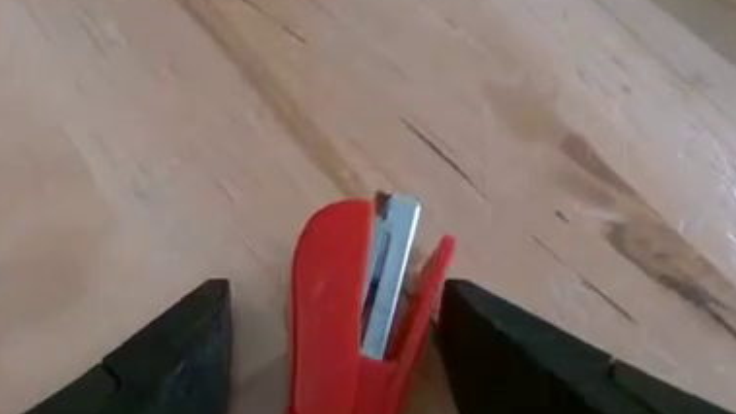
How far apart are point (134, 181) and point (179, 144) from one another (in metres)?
0.011

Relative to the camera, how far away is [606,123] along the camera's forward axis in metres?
0.137

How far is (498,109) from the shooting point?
0.438ft

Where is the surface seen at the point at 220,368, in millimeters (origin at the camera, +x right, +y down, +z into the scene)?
(-22, 24, 91)

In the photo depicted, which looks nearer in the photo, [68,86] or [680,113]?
[68,86]

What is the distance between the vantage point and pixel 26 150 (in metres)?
0.110

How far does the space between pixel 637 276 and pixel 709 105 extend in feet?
0.155

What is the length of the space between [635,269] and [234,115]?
0.263ft

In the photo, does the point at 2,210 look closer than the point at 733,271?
Yes

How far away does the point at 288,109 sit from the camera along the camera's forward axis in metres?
0.125

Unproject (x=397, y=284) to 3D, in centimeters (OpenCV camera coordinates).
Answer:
(0.4, 1.2, 9.6)

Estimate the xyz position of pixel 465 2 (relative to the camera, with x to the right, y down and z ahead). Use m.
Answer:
(0.022, -0.046, 0.146)

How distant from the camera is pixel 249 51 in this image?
0.130 meters

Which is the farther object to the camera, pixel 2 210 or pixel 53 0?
pixel 53 0

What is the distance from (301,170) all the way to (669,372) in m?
0.072

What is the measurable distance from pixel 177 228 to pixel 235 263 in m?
0.012

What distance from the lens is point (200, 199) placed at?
0.112m

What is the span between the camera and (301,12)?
137 mm

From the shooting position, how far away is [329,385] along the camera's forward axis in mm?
84

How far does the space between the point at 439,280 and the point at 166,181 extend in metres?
0.052

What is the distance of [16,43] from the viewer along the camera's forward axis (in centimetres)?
12.1
